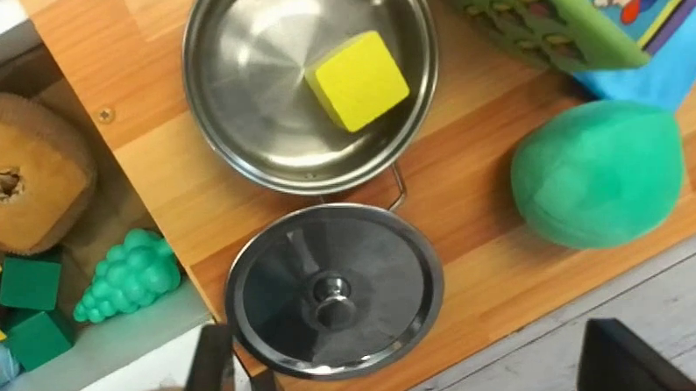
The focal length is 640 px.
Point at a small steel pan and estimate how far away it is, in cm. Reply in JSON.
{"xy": [262, 131], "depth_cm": 27.3}
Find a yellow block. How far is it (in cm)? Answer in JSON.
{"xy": [359, 81], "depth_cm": 25.2}
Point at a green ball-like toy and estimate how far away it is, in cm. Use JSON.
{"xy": [596, 174], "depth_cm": 25.0}
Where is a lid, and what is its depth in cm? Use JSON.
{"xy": [334, 290], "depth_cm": 29.3}
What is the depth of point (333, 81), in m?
0.252
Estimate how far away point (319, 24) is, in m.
0.266
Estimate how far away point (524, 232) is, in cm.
30.7
